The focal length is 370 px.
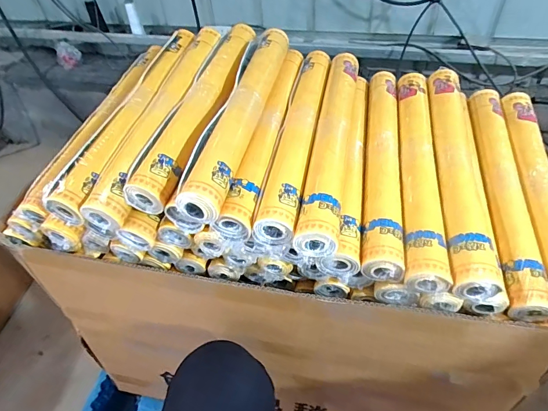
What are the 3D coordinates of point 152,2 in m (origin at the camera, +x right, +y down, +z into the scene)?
(-0.528, -0.887, 1.630)

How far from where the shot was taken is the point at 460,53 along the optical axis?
4.334 ft

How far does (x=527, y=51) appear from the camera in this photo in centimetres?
131.6

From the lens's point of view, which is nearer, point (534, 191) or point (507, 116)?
point (534, 191)

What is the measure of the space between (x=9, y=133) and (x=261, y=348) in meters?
2.030

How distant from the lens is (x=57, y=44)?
1732 mm

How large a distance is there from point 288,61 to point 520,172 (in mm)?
504

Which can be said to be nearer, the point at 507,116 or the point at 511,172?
the point at 511,172

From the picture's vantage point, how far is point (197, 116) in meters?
0.648

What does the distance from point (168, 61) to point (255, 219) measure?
1.413 feet

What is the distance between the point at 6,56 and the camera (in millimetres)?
1871

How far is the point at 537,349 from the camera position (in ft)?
1.779

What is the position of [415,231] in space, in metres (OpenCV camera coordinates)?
(0.211, 0.039, 0.558)

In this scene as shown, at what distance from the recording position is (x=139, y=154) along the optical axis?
601 millimetres

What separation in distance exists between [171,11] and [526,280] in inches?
66.86

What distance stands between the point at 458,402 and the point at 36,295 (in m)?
1.410

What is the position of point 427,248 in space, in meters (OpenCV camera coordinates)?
(0.218, 0.061, 0.531)

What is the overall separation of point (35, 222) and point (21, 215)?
0.112 feet

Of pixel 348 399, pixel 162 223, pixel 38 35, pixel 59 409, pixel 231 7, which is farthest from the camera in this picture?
pixel 38 35

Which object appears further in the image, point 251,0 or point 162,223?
point 251,0

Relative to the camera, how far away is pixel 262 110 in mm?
682

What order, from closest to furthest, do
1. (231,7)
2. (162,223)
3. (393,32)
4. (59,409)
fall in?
1. (162,223)
2. (59,409)
3. (393,32)
4. (231,7)

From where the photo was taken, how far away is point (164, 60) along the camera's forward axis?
77.4cm
